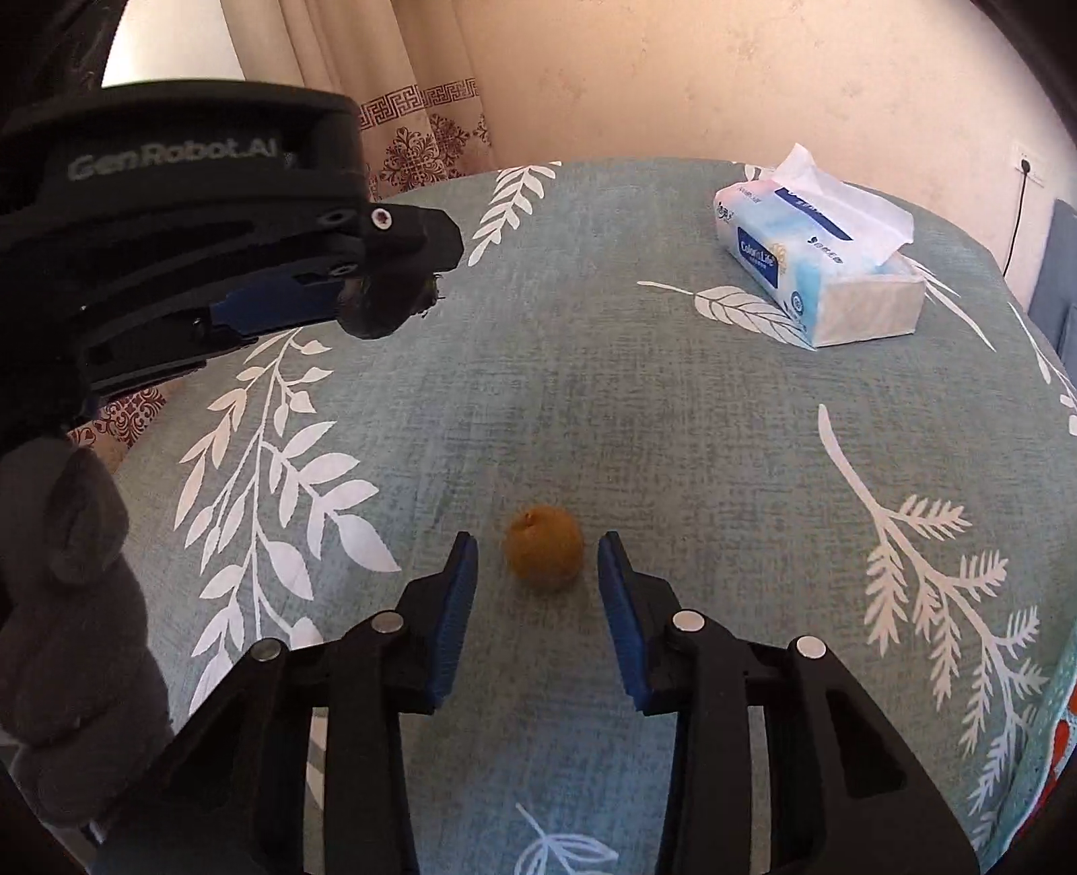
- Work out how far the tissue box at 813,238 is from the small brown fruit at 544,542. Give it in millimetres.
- 202 mm
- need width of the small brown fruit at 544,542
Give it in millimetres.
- 26 mm
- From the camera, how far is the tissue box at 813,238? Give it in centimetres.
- 16.1 cm
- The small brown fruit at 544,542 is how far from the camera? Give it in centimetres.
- 12.8 cm
